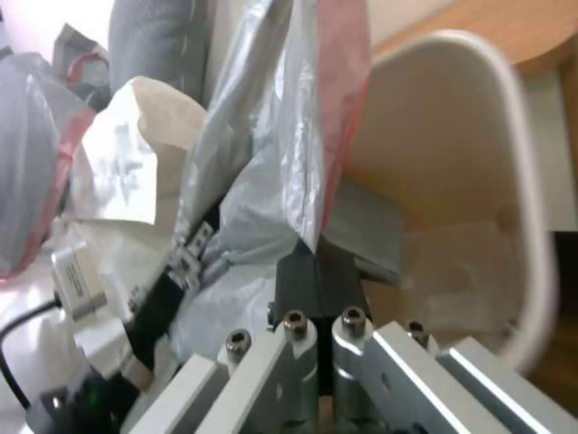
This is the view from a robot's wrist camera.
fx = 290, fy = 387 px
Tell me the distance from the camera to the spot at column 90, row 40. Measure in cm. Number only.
102.0
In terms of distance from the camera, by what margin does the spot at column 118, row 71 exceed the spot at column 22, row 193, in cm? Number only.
29.8
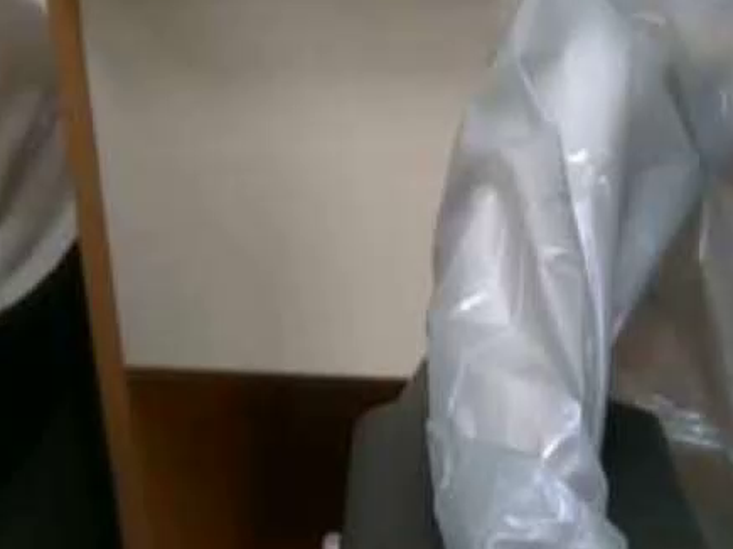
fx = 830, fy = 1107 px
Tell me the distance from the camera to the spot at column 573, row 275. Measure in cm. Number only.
11.0
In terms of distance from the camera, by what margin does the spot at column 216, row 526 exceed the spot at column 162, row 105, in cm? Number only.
18.4
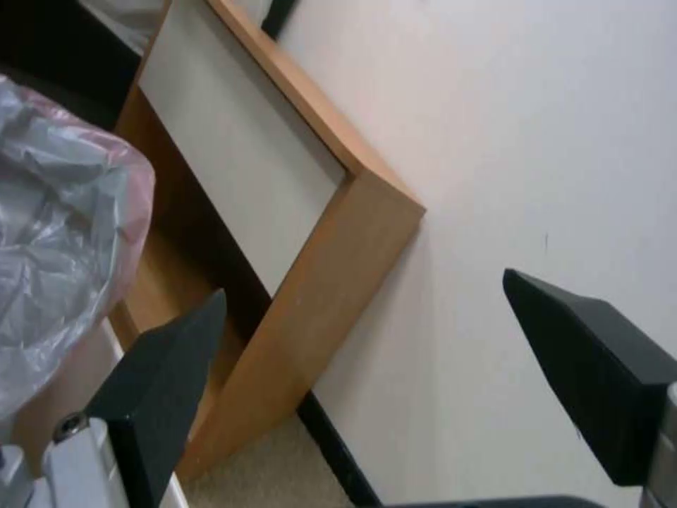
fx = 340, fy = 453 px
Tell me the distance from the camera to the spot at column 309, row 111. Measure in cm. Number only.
37.5
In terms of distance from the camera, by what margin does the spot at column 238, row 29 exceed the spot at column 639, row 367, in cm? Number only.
35.1
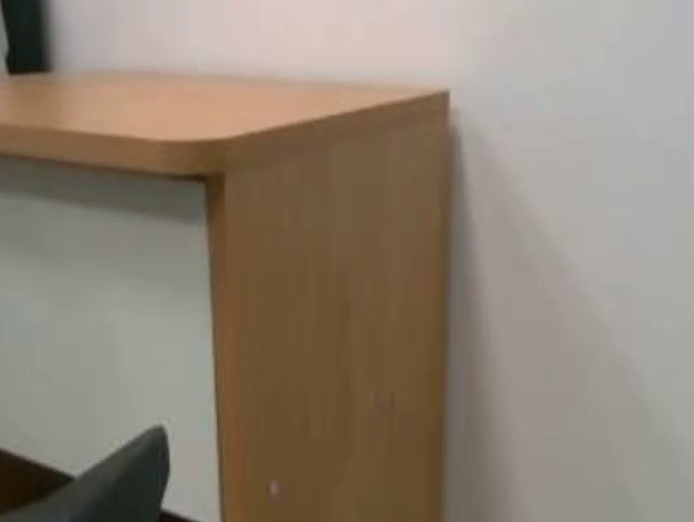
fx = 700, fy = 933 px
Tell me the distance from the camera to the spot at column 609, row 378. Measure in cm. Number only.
60.6
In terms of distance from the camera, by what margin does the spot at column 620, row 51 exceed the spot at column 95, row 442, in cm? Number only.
13.5
